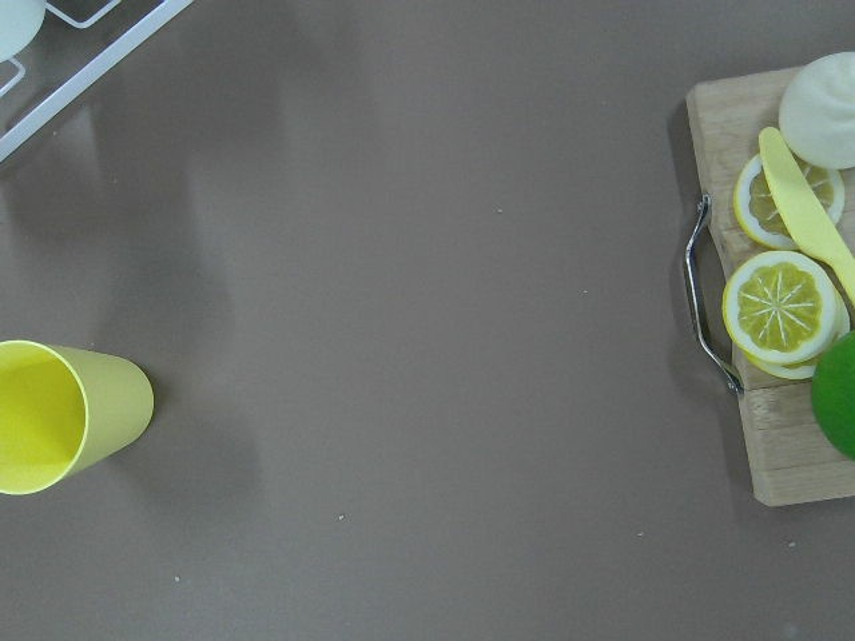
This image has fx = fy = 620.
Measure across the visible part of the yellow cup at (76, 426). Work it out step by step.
Real size ≈ 6.4 cm
Edges: (76, 349), (76, 472)
Apparent size = 472 − 349 = 123 px
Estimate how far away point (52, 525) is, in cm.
38.5
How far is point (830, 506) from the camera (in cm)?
34.8
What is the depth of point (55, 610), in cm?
38.3
